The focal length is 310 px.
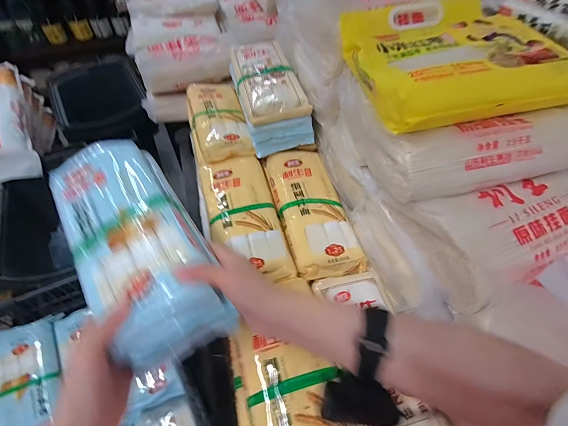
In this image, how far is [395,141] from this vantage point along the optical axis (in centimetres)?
37.6

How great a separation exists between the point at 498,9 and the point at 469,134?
31.8cm

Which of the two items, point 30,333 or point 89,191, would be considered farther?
point 30,333

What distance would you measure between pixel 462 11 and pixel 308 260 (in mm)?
443

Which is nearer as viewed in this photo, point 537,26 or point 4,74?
point 537,26

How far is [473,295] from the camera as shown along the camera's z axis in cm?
34.6

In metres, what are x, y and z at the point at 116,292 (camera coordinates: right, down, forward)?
(-0.155, 0.073, 0.290)

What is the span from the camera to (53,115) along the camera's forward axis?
1.408m

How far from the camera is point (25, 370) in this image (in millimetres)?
679

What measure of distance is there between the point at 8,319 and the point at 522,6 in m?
1.170

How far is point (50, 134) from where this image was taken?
1.334m

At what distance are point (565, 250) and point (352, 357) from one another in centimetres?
29.7

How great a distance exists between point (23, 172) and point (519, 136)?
136.8 centimetres

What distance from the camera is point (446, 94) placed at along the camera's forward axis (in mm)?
350

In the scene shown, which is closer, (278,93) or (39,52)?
(278,93)

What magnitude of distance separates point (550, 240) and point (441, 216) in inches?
5.19

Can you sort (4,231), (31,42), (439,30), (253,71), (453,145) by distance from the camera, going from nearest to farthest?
1. (453,145)
2. (439,30)
3. (253,71)
4. (4,231)
5. (31,42)

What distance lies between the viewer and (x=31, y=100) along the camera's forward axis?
49.98 inches

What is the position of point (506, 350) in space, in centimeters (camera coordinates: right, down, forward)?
(18.1, 11.2, 25.5)

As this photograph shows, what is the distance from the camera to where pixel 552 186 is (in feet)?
1.294

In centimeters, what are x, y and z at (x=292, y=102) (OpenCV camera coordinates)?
(1.5, -19.4, 54.9)

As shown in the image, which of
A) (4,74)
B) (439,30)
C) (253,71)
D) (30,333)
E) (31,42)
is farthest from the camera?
(31,42)

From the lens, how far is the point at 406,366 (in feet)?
0.843
